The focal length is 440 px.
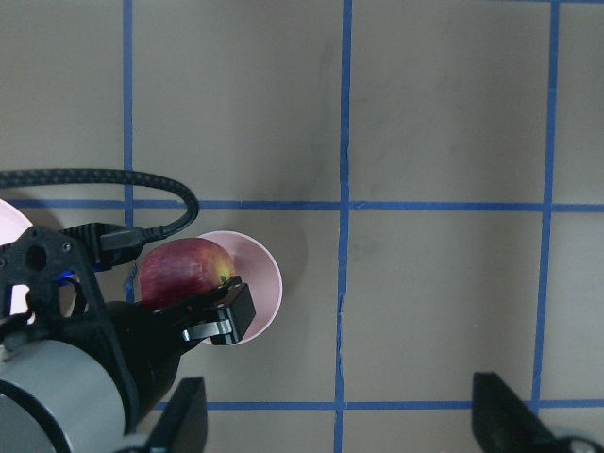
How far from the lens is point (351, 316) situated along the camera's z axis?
1.655 feet

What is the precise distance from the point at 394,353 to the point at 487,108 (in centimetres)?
29.8

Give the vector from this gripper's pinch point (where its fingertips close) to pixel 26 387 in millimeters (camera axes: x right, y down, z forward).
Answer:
(-130, 10, 25)

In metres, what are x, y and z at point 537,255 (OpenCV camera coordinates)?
(0.271, 0.032, 0.505)

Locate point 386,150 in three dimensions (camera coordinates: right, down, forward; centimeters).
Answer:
(9.3, -8.7, 49.0)

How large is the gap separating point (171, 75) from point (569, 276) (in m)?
0.506

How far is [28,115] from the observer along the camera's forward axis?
1.557 feet

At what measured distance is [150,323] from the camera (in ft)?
0.866

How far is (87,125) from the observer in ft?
1.566

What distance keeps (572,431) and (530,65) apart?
434 mm

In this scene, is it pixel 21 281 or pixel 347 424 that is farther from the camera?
pixel 347 424

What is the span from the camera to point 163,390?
25.8cm

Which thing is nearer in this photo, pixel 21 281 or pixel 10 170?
pixel 21 281

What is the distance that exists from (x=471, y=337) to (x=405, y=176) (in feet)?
0.664

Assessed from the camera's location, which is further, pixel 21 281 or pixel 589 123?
pixel 589 123

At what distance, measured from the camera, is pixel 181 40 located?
47.3 cm

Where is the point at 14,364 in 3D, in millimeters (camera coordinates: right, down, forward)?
(-130, 62, 196)

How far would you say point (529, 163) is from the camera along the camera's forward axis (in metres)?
0.496

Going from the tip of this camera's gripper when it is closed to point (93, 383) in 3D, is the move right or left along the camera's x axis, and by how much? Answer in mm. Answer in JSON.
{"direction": "left", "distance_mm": 112}

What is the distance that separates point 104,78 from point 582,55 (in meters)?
0.530

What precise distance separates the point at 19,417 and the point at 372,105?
42.2 cm

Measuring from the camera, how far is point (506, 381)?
0.516 m

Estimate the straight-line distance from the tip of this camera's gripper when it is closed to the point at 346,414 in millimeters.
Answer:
391

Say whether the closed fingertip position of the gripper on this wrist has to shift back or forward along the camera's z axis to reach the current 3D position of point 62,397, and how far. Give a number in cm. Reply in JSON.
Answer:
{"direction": "forward", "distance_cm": 3.1}

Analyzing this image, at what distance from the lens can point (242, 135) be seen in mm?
484
